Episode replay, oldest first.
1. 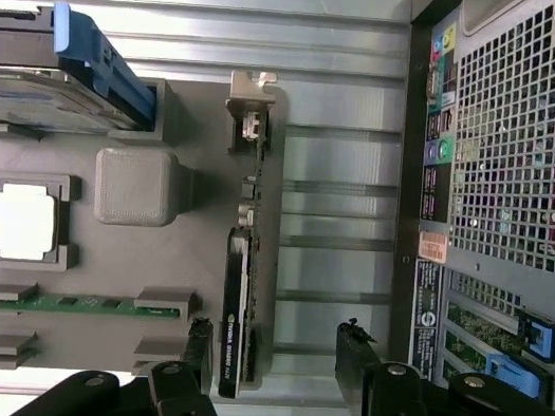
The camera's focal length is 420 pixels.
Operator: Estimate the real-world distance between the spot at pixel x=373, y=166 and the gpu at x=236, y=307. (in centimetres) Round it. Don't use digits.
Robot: Fifteen centimetres
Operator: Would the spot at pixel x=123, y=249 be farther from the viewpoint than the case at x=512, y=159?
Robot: Yes
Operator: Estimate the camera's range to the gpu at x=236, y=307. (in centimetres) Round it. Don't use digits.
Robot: Twenty-two centimetres
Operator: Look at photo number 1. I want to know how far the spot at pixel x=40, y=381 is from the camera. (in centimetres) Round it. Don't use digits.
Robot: Twenty-nine centimetres
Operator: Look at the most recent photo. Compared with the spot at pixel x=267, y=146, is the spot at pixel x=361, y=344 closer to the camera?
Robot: Yes
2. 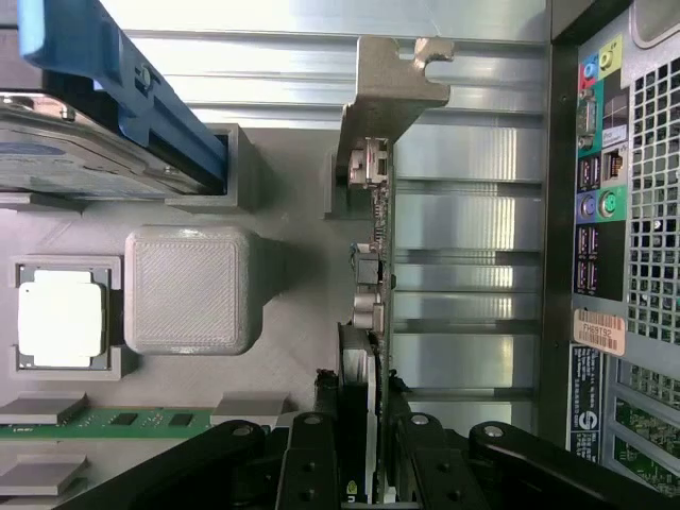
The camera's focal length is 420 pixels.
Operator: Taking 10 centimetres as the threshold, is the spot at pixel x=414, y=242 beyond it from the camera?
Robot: Yes
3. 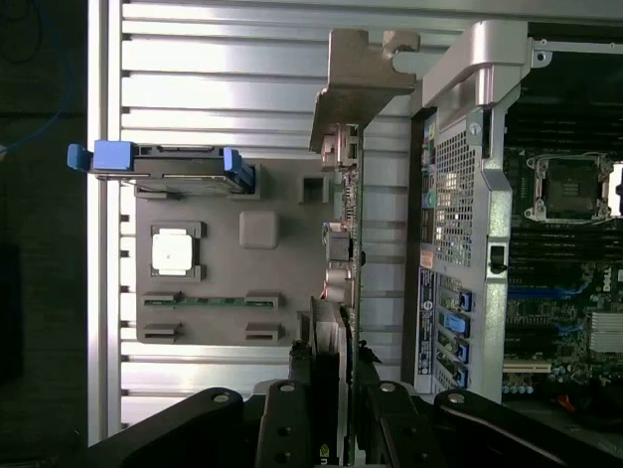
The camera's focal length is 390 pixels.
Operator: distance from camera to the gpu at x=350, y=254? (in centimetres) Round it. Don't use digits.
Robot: Fourteen centimetres
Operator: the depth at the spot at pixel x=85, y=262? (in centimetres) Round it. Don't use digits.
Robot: One hundred twenty-four centimetres
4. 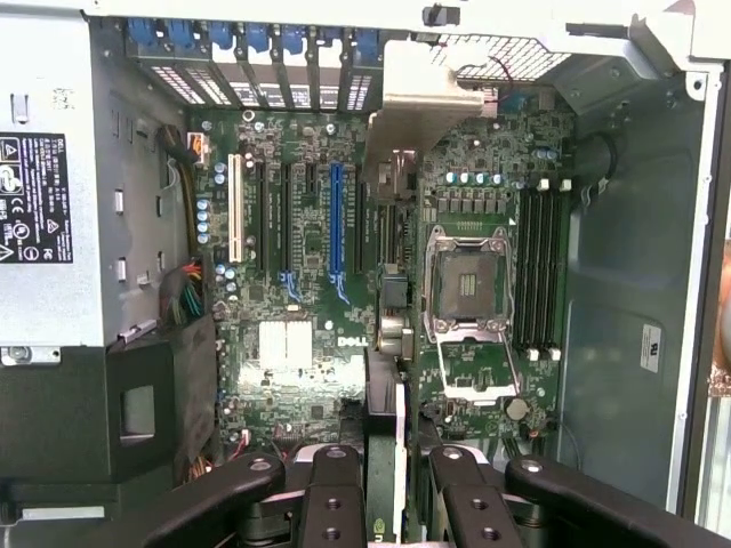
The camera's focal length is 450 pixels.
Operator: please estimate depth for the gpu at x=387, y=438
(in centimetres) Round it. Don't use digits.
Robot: Twelve centimetres
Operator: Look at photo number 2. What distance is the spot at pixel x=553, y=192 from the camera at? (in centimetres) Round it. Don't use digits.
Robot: Twenty-two centimetres
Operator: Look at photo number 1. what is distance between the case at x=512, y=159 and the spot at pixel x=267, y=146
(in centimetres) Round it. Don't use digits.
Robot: Thirteen centimetres
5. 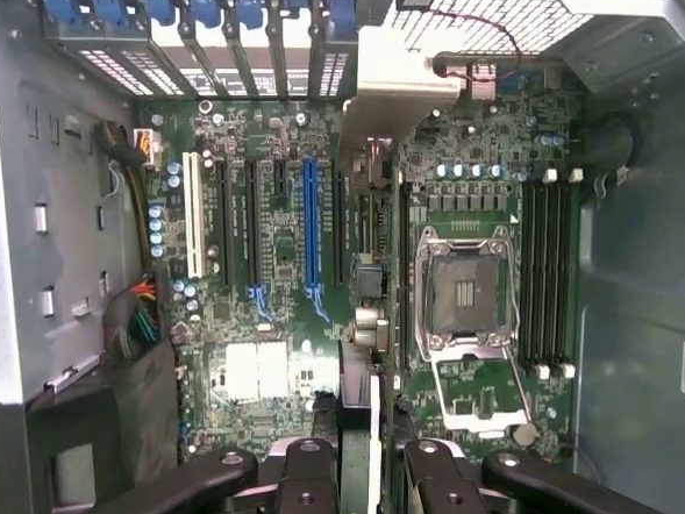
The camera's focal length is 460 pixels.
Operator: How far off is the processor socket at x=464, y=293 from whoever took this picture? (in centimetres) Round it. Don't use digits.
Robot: Thirty-five centimetres
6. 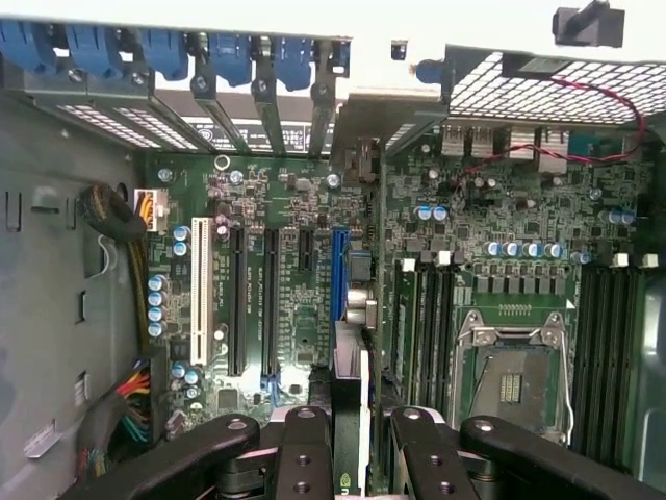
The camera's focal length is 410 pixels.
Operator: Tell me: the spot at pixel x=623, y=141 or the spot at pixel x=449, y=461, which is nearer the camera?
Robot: The spot at pixel x=449, y=461
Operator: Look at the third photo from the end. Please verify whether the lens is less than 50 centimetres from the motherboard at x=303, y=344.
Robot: Yes
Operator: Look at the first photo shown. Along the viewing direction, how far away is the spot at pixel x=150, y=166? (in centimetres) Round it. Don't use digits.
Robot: Fifteen centimetres
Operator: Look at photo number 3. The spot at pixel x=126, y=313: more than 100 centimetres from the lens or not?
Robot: No
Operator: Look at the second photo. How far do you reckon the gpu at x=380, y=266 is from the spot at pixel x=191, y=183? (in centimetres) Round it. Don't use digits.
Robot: Nine centimetres
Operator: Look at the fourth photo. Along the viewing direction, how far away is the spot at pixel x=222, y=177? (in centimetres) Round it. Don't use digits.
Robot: Thirty-six centimetres
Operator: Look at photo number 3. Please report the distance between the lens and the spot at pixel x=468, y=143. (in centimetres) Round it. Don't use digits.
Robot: Twenty-nine centimetres
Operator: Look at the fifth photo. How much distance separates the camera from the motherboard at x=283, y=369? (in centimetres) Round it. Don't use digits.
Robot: Thirty-four centimetres
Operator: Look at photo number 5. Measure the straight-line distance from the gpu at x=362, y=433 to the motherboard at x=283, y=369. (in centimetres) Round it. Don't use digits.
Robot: Twenty-two centimetres
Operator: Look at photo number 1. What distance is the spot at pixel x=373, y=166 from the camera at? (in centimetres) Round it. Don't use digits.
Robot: Thirty-one centimetres
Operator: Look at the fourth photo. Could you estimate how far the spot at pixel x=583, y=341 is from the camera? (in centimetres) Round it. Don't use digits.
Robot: Thirty-eight centimetres
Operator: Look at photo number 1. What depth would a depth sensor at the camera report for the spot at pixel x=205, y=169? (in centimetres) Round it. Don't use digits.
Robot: Twenty-nine centimetres
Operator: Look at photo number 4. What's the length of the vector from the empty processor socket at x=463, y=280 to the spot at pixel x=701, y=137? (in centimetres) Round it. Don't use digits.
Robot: Twenty centimetres
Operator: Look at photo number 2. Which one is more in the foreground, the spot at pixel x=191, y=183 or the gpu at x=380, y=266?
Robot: The gpu at x=380, y=266
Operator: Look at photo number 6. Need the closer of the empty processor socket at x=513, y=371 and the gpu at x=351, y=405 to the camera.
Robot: The gpu
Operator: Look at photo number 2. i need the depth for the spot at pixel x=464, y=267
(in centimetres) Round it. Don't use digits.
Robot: Twenty-four centimetres
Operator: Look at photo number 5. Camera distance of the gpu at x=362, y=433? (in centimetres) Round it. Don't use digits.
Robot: Twelve centimetres
